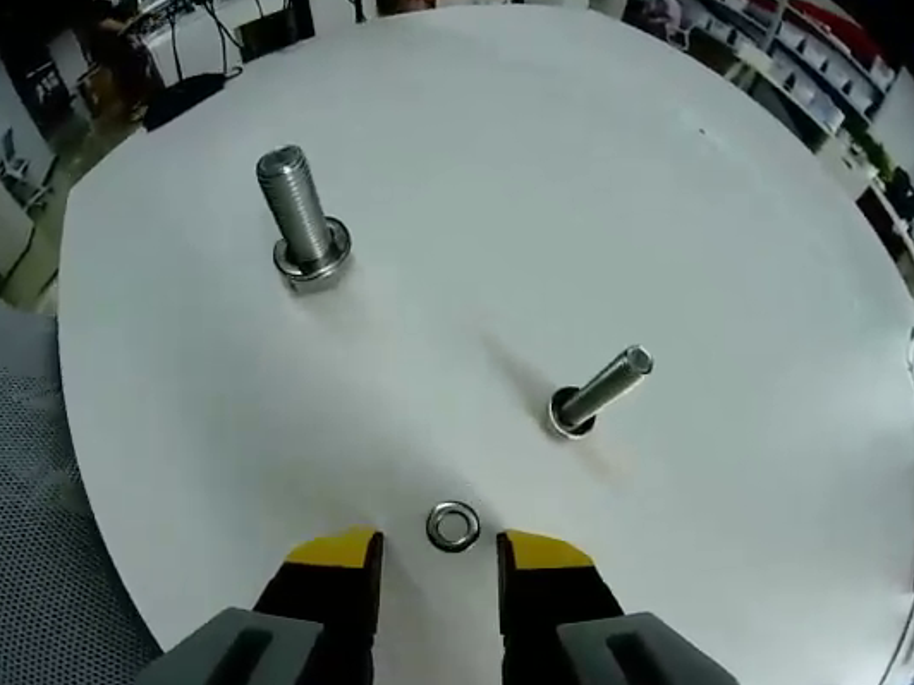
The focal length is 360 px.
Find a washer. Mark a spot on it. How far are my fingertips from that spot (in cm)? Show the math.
Where the fingertips would meet: pixel (451, 524), depth ≈ 12.8 cm
Washer: pixel (450, 526), depth ≈ 12.7 cm
Forward = object depth - fingertip depth = 12.7 - 12.8 = -0.1 cm
Right of the fingertips ≈ 0.0 cm
Down from the fingertips ≈ 0.0 cm
Total distance = sqrt(forward^2 + right^2 + down^2) = sqrt((-0.1)^2 + 0.0^2 + 0.0^2) = 0.1 cm
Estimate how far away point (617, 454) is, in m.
0.134
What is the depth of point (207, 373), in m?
0.150
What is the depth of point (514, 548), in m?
0.094
